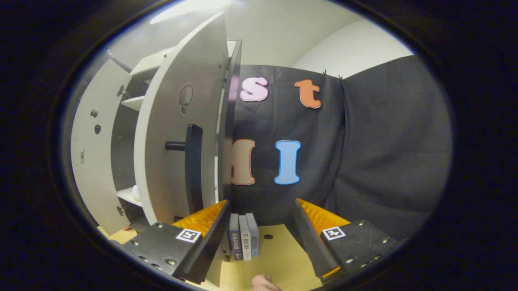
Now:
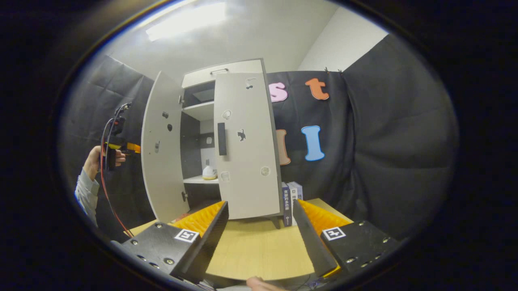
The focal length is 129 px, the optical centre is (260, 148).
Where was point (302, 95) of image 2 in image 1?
[286, 98]
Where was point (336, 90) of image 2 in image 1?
[331, 99]
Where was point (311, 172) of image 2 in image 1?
[278, 198]
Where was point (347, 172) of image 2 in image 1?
[322, 200]
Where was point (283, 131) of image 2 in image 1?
[251, 143]
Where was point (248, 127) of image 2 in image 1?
hidden
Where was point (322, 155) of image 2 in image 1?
[296, 179]
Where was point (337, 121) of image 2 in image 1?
[324, 138]
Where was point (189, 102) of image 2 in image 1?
[134, 92]
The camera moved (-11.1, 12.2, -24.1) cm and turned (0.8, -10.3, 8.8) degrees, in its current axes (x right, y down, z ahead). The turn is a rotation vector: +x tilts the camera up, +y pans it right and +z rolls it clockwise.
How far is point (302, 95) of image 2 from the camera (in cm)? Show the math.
In image 1: (286, 98)
Lens distortion: too large to triangulate
Estimated depth ≈ 101.9 cm
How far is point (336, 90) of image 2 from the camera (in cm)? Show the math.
In image 1: (331, 99)
Lens distortion: too large to triangulate
Estimated depth ≈ 95.9 cm
